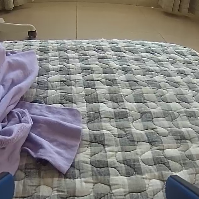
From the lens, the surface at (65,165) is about 20.6 centimetres away.
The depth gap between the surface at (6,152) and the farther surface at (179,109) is 10.6 centimetres.
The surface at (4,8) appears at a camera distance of 184.6 centimetres.
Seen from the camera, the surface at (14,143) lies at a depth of 18.6 centimetres.
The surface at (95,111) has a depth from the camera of 27.4 centimetres.
